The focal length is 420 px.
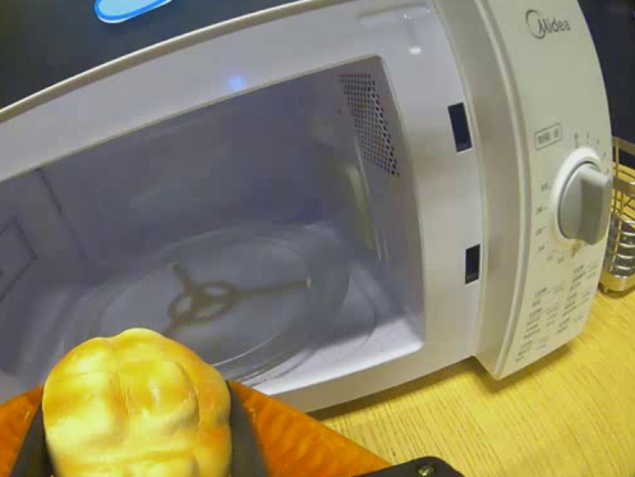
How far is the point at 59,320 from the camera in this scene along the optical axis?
0.27 metres

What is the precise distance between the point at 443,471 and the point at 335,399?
0.17 m

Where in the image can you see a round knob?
(583,198)

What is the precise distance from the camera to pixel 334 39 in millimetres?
142

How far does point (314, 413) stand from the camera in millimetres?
247

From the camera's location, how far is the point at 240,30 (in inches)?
5.14

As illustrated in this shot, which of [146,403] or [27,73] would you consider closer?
[146,403]

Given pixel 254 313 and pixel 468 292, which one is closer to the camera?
pixel 468 292

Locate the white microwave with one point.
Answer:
[525, 132]

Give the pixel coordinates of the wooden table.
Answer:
(538, 437)

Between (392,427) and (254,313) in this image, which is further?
(254,313)

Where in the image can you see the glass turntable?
[219,298]

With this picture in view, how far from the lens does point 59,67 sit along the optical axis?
0.38 metres

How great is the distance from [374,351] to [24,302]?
0.803 feet

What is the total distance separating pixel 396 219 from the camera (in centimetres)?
22.5

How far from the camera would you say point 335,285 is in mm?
301

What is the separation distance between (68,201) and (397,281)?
351 millimetres

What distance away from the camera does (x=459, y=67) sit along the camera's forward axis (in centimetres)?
16.0

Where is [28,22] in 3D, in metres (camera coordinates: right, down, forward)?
(-0.312, -0.307, 0.347)

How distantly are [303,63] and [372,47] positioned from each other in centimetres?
3.1

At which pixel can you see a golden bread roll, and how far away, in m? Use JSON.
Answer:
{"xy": [136, 426], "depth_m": 0.094}

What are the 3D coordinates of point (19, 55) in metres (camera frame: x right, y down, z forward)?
(-0.331, -0.261, 0.361)
